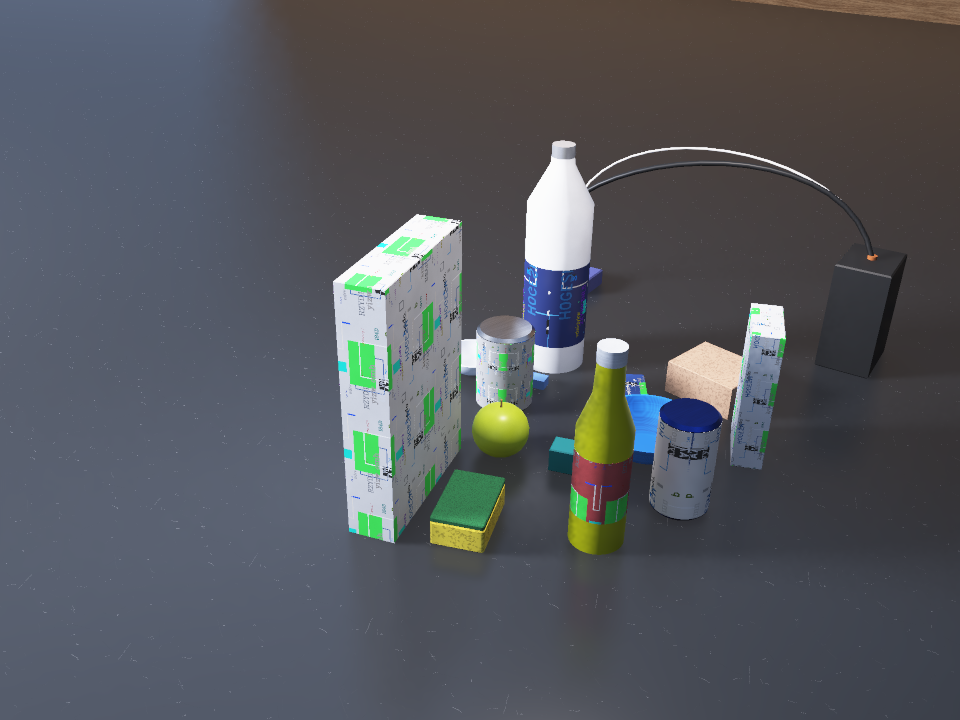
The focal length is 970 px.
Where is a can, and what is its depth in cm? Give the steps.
Location: (684, 458)
Edges: (675, 519), (693, 399)
Apparent span = √((693 - 675)² + (519 - 399)²) = 121 px
True span ≈ 13.4 cm
Distance = focal length × true span / apparent span = 970 × 13.4 / 121 = 107.4 cm
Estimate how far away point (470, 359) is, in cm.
136.4
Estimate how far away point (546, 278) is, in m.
1.274
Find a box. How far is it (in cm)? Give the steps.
Location: (400, 372)
Edges: (397, 230), (397, 538)
Apparent span = 538 - 230 = 308 px
True span ≈ 32.3 cm
Distance = focal length × true span / apparent span = 970 × 32.3 / 308 = 101.7 cm
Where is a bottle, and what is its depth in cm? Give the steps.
Location: (603, 457)
Edges: (574, 444), (633, 448)
Apparent span = √((633 - 574)² + (448 - 444)²) = 59 px
True span ≈ 5.9 cm
Distance = focal length × true span / apparent span = 970 × 5.9 / 59 = 97.0 cm
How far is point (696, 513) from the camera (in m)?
1.052
